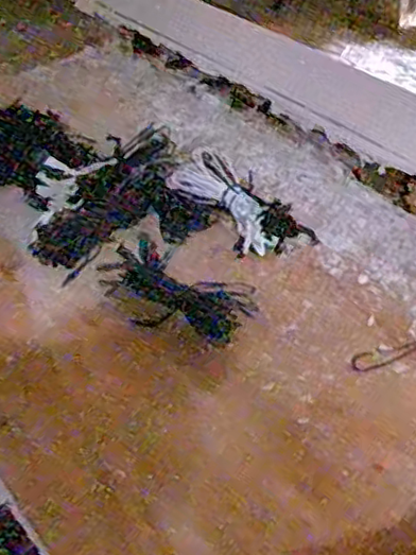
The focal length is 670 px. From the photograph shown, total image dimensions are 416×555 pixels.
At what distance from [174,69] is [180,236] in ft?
1.178

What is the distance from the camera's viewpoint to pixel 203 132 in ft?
2.595

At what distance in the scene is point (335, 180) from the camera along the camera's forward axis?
2.348 ft

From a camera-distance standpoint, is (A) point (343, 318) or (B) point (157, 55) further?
(B) point (157, 55)

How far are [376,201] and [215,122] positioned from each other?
9.14 inches

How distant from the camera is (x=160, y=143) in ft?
2.166

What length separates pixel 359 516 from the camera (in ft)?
1.487

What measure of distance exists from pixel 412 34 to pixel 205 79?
79.41 inches

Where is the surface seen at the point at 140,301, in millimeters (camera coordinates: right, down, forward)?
(-57, 20, 582)

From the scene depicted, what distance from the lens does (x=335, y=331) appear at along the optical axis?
1.845ft

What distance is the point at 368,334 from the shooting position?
0.560 m

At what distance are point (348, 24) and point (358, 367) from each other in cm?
243.4

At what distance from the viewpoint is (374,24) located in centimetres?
261.8

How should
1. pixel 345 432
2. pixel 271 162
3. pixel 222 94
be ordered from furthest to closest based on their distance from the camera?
pixel 222 94 > pixel 271 162 > pixel 345 432

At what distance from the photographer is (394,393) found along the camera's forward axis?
0.522 metres

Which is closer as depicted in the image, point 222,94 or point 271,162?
point 271,162

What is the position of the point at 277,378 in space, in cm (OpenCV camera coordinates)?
(5.5, 7.9, 53.3)

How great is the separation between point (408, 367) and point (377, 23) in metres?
2.409

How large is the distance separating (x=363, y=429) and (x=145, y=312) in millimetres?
201

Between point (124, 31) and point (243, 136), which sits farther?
point (124, 31)

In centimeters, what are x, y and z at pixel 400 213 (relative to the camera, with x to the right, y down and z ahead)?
(19.6, -6.5, 67.1)

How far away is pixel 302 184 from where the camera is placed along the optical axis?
0.712 metres

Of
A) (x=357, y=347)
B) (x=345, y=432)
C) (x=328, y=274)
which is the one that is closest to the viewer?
(x=345, y=432)
